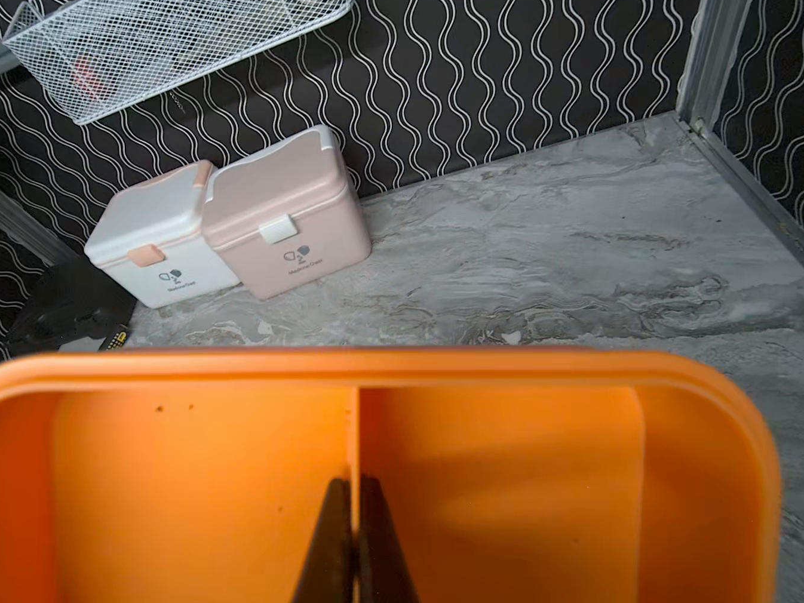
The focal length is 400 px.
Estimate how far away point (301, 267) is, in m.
0.639
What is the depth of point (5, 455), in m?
0.096
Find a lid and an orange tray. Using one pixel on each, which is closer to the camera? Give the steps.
Lid: at (150, 214), depth: about 64.8 cm
Orange tray: at (114, 488), depth: about 10.5 cm
Depths: 10.5 < 64.8
Closer: orange tray
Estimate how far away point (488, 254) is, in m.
0.571
